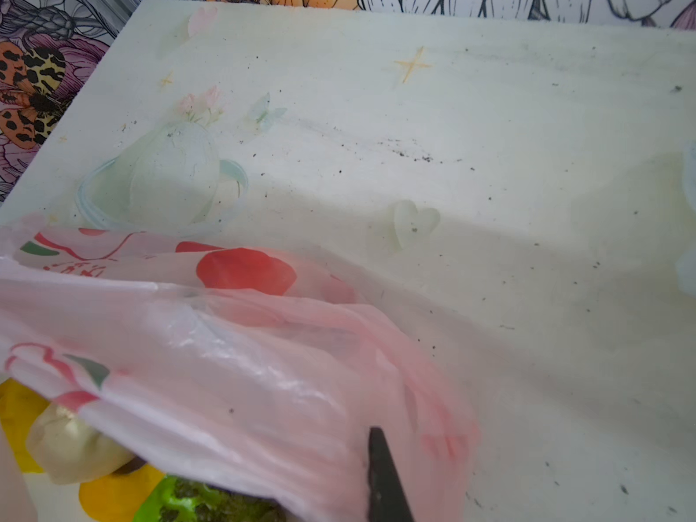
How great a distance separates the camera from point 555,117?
7.56 inches

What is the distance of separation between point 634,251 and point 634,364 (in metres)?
0.06

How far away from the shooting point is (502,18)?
23.4 cm

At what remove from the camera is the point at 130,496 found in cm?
19.8

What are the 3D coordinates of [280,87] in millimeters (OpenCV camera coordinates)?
(-67, -163, 312)

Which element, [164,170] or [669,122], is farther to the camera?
[164,170]

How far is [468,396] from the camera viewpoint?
6.26 inches

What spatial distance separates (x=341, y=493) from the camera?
65 mm

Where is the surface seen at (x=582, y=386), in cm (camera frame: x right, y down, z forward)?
(12.0, 6.0, 14.1)

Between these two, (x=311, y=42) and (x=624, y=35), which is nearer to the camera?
(x=624, y=35)

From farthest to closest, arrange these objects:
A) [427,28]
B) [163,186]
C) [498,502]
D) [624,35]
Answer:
[163,186] > [427,28] > [624,35] > [498,502]

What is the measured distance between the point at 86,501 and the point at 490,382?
10.96 inches

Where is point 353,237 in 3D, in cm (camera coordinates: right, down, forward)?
(0.5, -1.5, 22.1)

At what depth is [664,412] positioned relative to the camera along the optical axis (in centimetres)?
12.6

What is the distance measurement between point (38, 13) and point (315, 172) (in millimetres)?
572

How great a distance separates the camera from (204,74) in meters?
0.38

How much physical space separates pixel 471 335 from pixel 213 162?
0.29 metres

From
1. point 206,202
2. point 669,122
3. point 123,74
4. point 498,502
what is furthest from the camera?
point 123,74

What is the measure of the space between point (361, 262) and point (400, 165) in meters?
0.08

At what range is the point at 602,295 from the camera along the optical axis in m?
0.15

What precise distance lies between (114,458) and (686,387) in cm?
32.1

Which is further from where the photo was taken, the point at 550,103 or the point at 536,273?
the point at 550,103

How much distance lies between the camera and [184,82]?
1.269 feet
